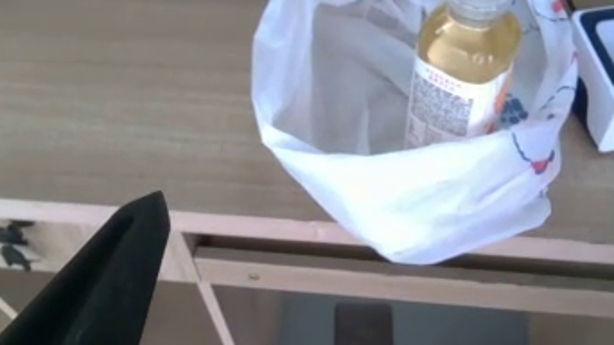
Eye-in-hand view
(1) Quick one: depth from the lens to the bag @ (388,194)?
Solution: 0.353 m.
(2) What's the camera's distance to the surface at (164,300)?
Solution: 1.011 m.
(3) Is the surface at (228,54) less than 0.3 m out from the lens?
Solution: No.
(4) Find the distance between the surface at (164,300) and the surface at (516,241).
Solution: 0.728 m.
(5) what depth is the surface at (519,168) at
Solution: 0.382 m.
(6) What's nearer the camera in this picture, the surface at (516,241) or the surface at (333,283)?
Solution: The surface at (516,241).
